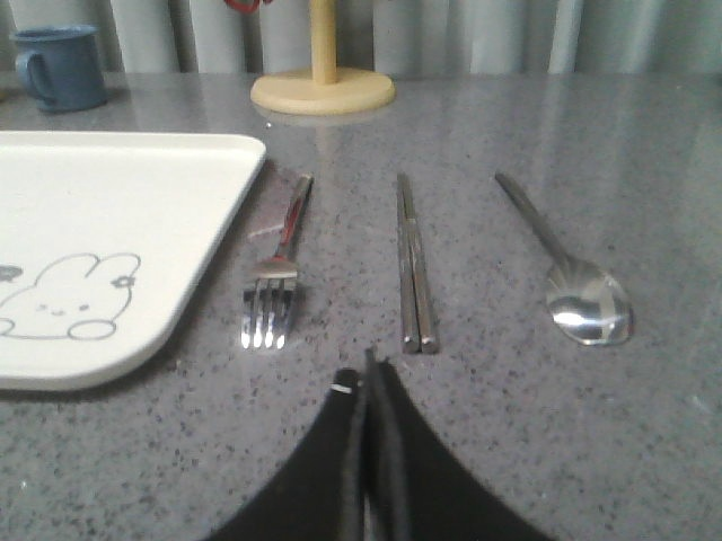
Which way is the spoon from the gripper, left or right?
A. right
B. left
A. right
What's the approach-axis offset to the fork from the fingertips?
A. 13.4 cm
B. 7.9 cm
A. 13.4 cm
Relative to my gripper, is the fork on the left or the right?
A. left
B. right
A. left
What's the lateral misalignment of the tray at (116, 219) relative to the jaws?
A. right 15.0 cm
B. left 15.0 cm
B. left 15.0 cm
Find the distance between the tray and the camera.
A. 265.9 cm
B. 133.4 cm
C. 33.6 cm
D. 67.0 cm
C. 33.6 cm
Depth to the spoon, please.
A. 14.2 cm
B. 25.8 cm
B. 25.8 cm
